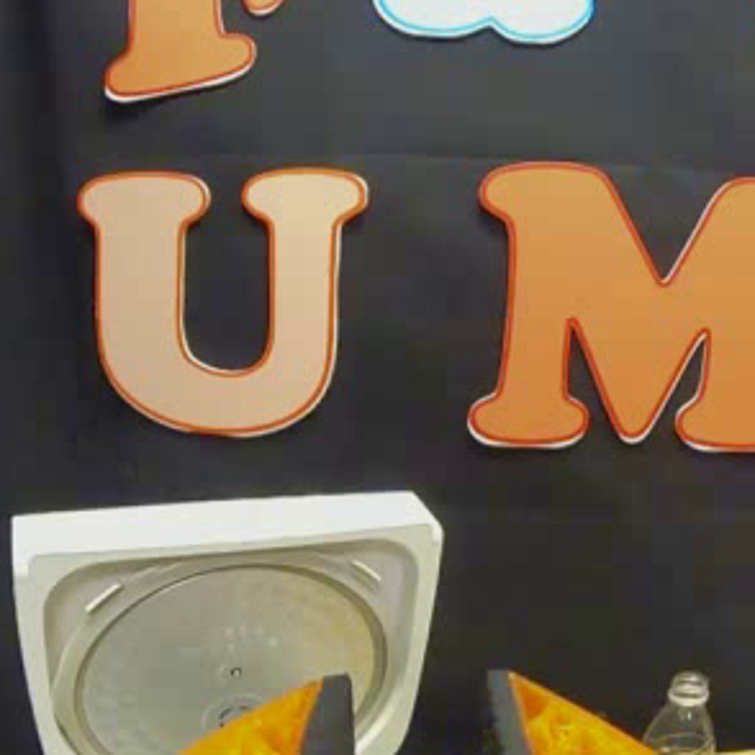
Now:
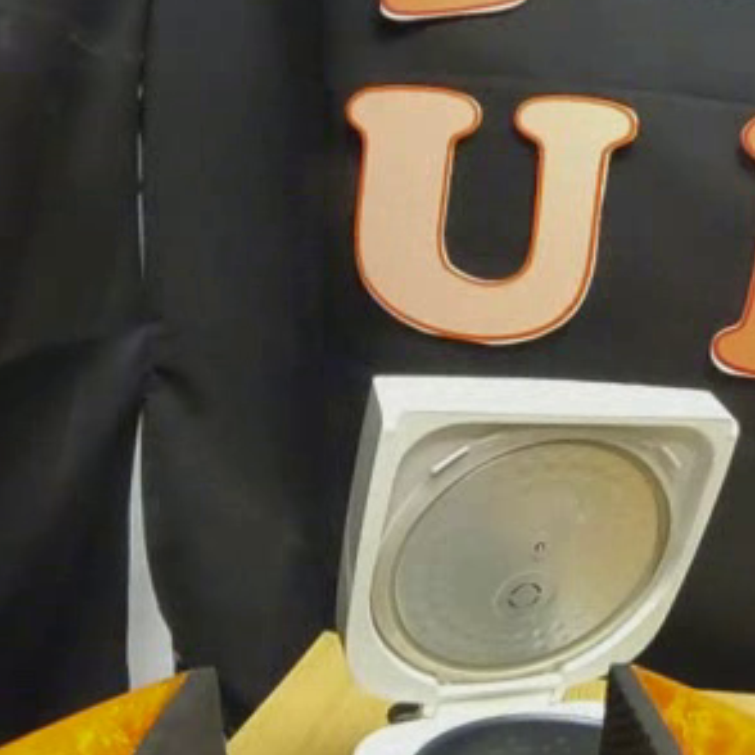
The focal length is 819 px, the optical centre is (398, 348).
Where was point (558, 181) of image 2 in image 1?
[291, 259]
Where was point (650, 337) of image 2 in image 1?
[404, 415]
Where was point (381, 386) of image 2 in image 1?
[18, 528]
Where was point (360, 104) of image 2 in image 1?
[90, 194]
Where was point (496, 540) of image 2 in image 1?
[184, 671]
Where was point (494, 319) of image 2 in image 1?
[241, 410]
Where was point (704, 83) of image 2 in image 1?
[440, 139]
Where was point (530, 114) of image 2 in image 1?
[257, 191]
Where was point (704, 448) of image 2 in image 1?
[406, 556]
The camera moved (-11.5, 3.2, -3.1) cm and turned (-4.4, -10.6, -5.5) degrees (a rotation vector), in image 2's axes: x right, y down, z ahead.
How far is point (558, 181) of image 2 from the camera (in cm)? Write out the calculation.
Same point in image 1: (291, 259)
Lens distortion: too large to triangulate
Estimated depth ≈ 83.1 cm
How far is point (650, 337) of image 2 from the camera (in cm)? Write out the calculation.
Same point in image 1: (404, 415)
Lens distortion: too large to triangulate
Estimated depth ≈ 82.3 cm
